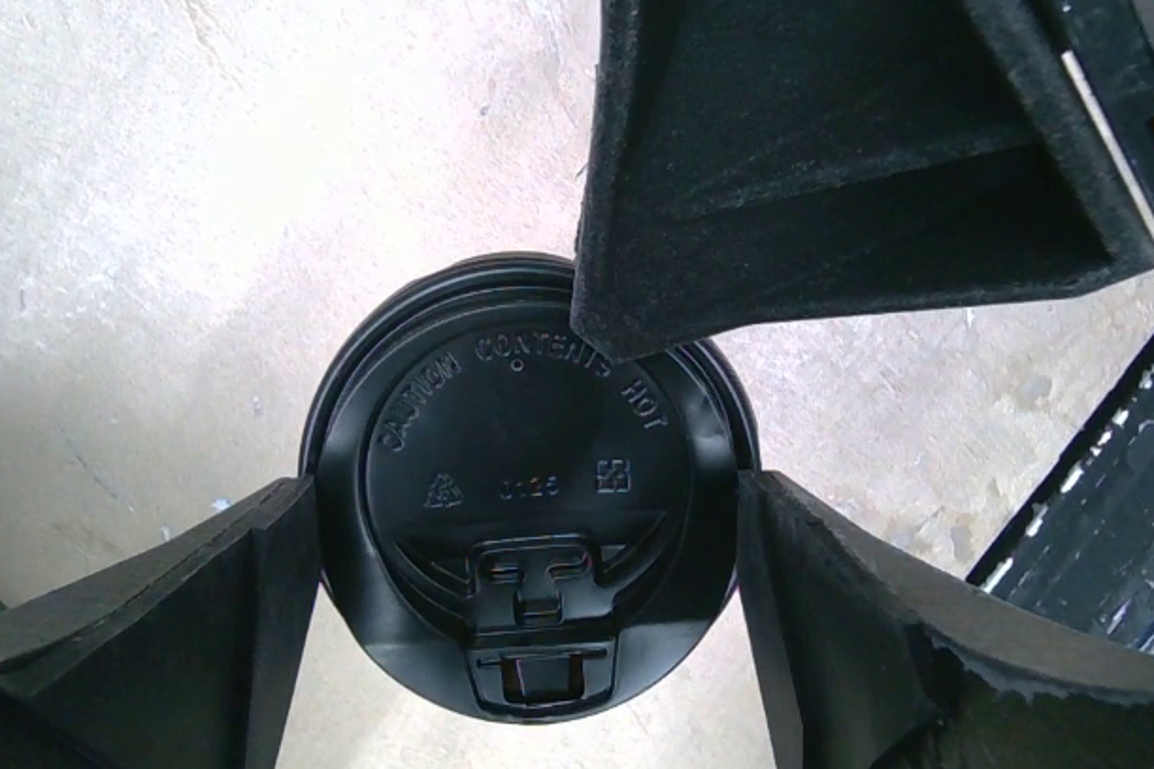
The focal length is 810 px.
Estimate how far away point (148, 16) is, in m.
0.234
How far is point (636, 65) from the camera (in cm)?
8.2
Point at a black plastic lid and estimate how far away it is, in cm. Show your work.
Pixel: (521, 464)
Edges: (325, 382), (719, 607)
Span in pixels = √((719 - 325)² + (607 - 382)²) = 454 px
Real span ≈ 8.3 cm
Distance from the camera = focal length × real span / span in pixels = 810 × 8.3 / 454 = 14.8 cm
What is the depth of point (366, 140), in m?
0.244
